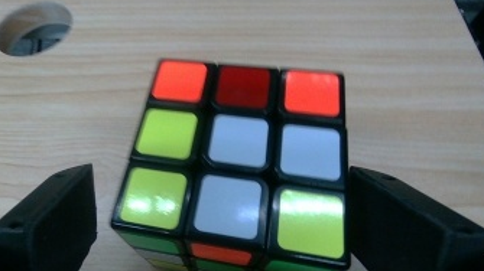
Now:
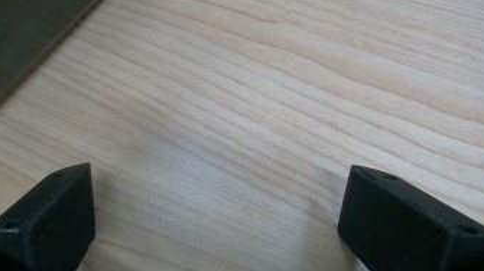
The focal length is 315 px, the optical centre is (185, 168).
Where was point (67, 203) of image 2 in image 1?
on the gripper
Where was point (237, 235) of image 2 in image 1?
out of view
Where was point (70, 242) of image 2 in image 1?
on the gripper
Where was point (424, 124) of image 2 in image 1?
out of view
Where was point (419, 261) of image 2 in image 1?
on the gripper
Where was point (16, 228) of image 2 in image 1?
on the gripper
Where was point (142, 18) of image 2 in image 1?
out of view
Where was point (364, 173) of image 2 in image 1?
on the gripper
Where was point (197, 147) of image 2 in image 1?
out of view
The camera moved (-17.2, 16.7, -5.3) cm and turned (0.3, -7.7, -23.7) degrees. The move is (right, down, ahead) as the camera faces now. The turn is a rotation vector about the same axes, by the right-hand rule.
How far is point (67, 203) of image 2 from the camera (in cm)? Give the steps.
In image 1: it moves with the camera, so can't triangulate
Depth by eye ≈ 7.4 cm
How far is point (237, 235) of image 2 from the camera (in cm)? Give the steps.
In image 1: out of view, so can't triangulate
Depth by eye ≈ 10.0 cm
